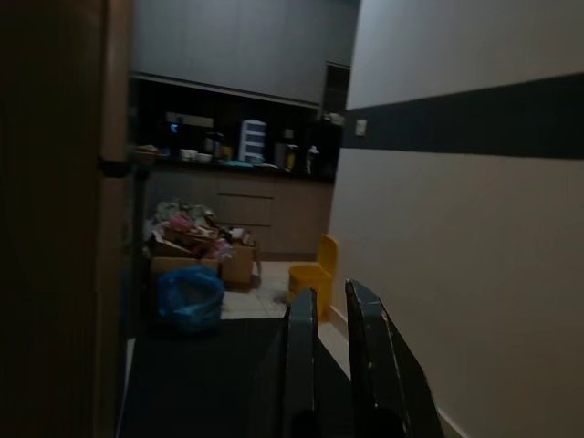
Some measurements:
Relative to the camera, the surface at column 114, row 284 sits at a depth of 0.78 m.
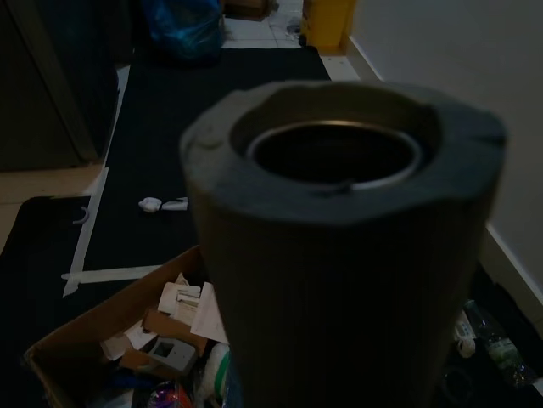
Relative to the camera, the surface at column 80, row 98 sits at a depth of 0.82 m.
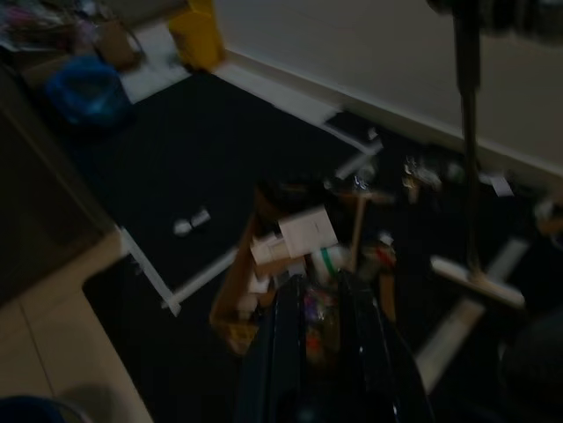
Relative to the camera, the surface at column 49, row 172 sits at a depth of 0.87 m.
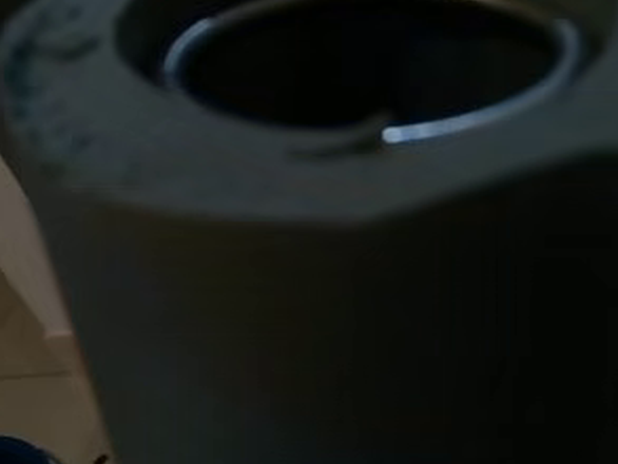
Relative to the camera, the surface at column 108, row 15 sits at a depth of 0.07 m.
